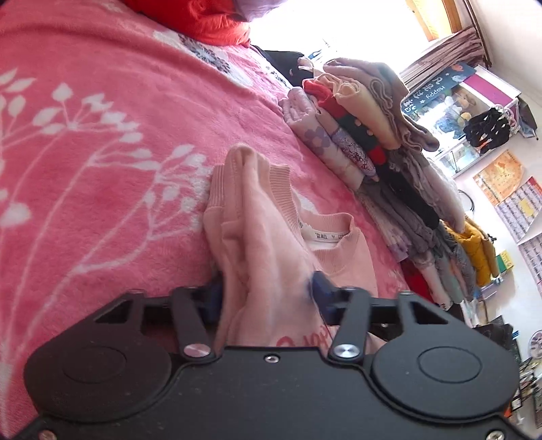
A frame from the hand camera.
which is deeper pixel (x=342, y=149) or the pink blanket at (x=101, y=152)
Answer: Pixel (x=342, y=149)
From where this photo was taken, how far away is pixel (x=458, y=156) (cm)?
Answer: 151.2 cm
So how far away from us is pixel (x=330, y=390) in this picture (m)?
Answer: 0.047 m
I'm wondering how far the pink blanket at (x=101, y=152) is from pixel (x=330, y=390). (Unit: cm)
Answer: 14.8 cm
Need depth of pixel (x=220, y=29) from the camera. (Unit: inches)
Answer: 14.6 in
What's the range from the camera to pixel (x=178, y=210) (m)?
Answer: 0.141 m
